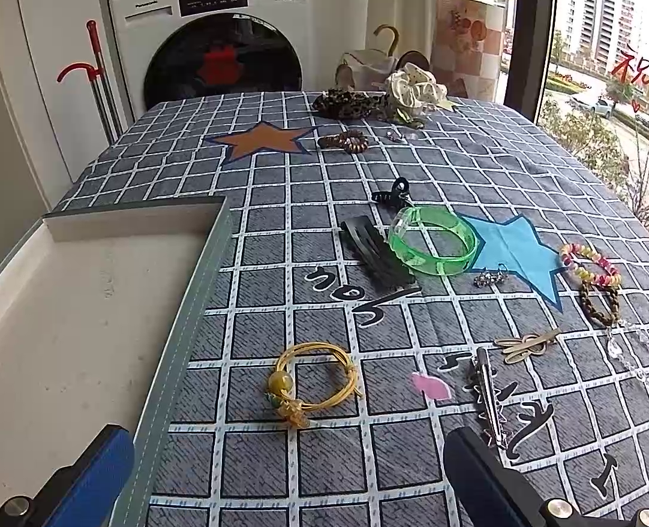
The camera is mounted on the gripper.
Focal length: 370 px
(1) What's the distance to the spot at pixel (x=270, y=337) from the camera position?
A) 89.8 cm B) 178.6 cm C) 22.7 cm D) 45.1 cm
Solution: C) 22.7 cm
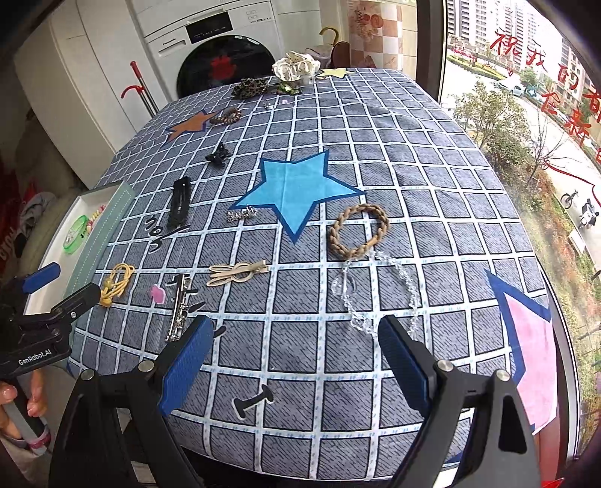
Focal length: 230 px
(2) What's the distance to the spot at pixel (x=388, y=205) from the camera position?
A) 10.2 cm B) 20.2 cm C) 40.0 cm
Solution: B) 20.2 cm
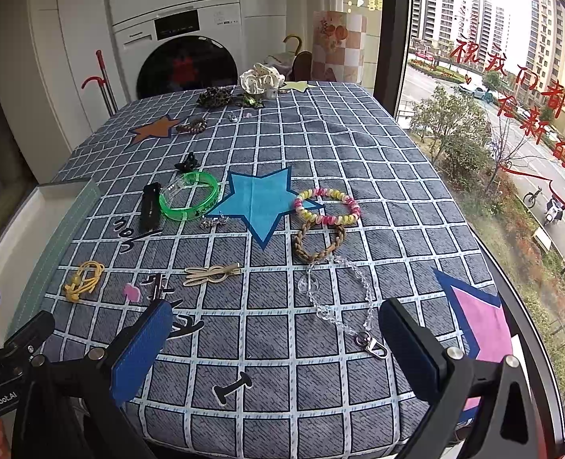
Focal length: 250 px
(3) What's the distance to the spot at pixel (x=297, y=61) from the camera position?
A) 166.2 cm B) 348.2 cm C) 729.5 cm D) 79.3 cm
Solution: D) 79.3 cm
